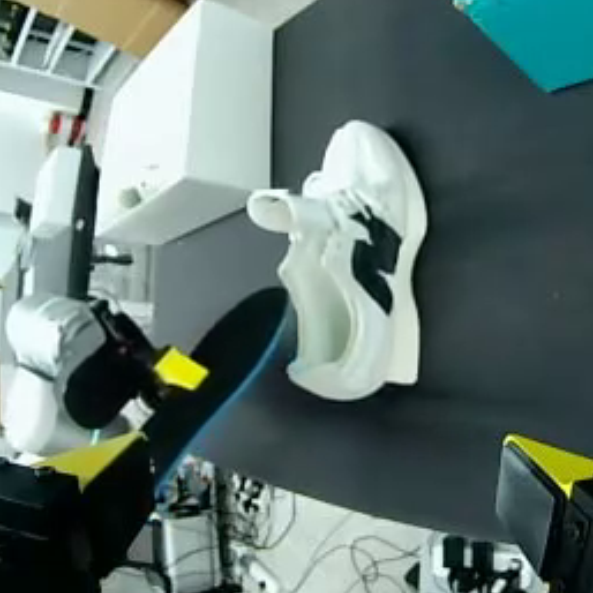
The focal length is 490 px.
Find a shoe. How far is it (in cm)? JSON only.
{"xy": [349, 271], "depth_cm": 43.2}
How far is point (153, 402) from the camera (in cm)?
44.7
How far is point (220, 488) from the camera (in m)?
1.939
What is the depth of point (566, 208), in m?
0.382
